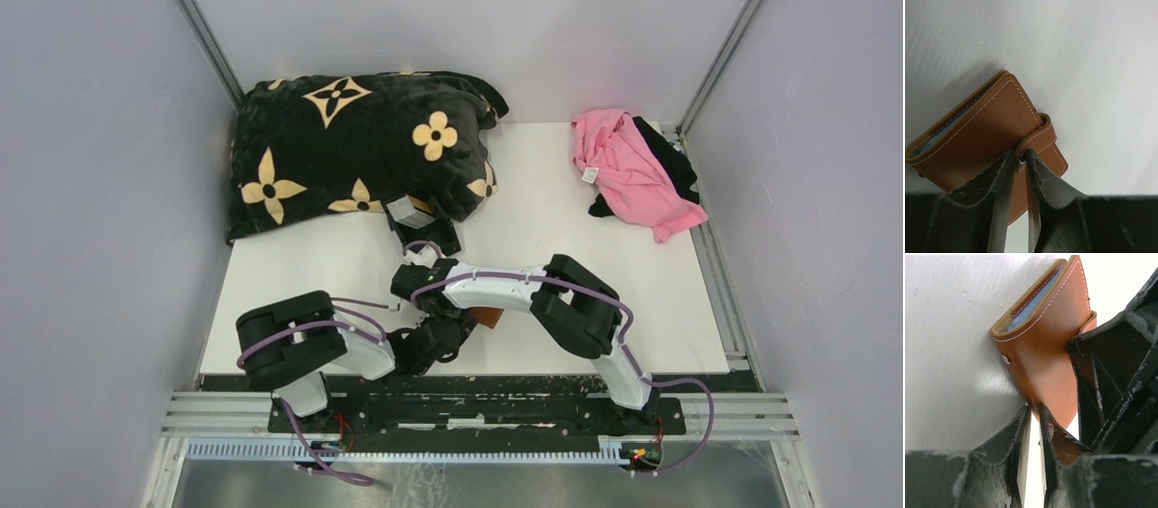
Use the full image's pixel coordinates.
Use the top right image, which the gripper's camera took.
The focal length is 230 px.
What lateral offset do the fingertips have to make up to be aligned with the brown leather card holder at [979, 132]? Left by 0.020 meters
